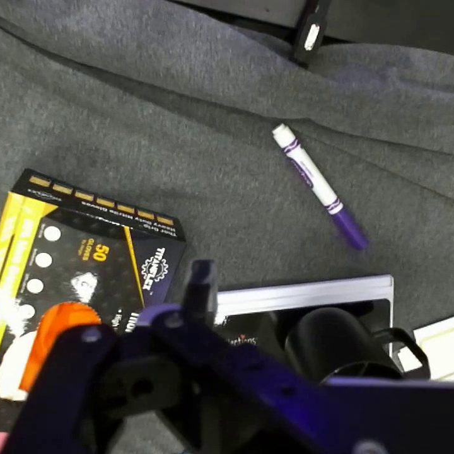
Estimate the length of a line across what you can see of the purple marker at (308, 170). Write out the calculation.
Real span ~ 13.8 cm
Edge pixels: (277, 126), (364, 248)
Apparent span = sqrt((364 - 277)**2 + (248 - 126)**2) = 150 px
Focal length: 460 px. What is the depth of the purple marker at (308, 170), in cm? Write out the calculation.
Depth = focal length * real span / apparent span = 460 * 13.8 / 150 = 42.3 cm
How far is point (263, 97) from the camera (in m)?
0.369
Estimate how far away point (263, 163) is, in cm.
41.1
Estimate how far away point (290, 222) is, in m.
0.428
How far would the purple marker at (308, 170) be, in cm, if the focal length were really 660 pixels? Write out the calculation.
Depth = focal length * real span / apparent span = 660 * 13.8 / 150 = 60.7 cm
